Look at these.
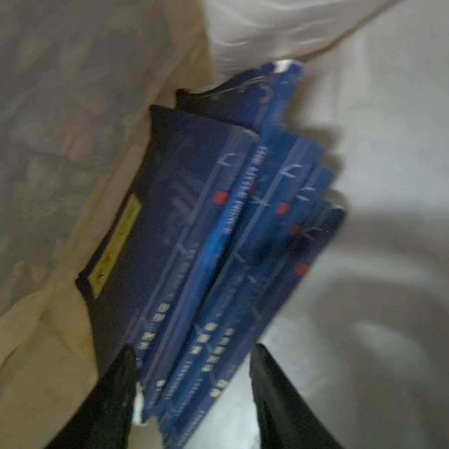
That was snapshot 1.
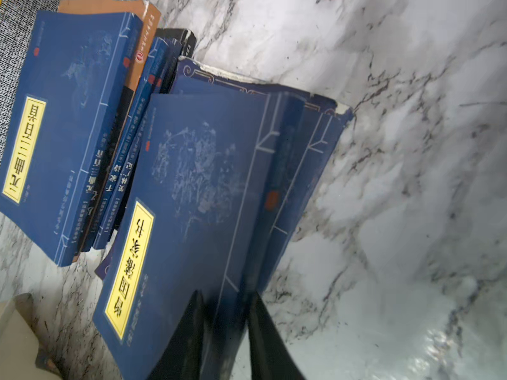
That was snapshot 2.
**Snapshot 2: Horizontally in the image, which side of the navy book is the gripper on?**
right

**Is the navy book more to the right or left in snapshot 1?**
left

